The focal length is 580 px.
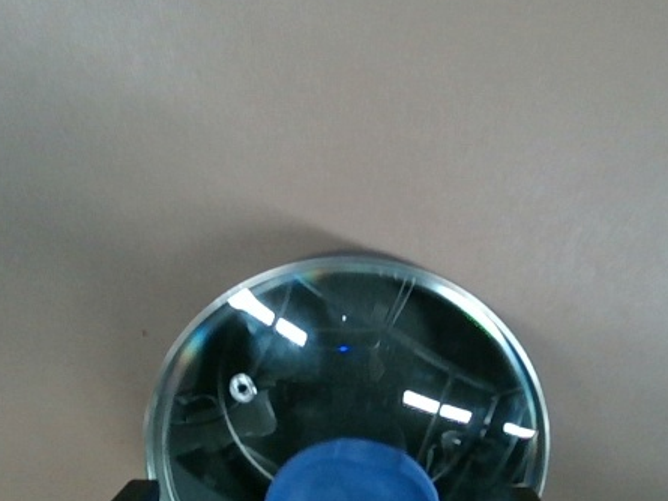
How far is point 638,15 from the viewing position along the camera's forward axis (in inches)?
11.73

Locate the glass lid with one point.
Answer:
(335, 383)

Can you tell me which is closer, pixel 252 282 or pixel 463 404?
pixel 252 282

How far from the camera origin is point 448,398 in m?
0.26

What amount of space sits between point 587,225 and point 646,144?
52 mm

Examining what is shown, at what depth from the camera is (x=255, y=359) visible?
252 millimetres

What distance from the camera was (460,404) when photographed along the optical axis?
0.854ft

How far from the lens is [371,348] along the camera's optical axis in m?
0.26

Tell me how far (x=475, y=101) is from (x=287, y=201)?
4.36 inches

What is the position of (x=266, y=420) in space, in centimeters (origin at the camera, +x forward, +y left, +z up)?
(25.6, 3.0, -7.6)

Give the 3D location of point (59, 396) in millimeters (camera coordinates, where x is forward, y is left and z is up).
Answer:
(328, 153, -82)

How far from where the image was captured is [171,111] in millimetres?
310

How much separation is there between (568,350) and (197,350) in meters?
0.20

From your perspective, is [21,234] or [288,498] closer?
[288,498]

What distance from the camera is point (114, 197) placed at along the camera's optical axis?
315 mm

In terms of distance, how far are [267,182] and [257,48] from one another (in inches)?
2.62

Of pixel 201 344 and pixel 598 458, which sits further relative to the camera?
pixel 598 458

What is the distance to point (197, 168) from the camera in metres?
0.31
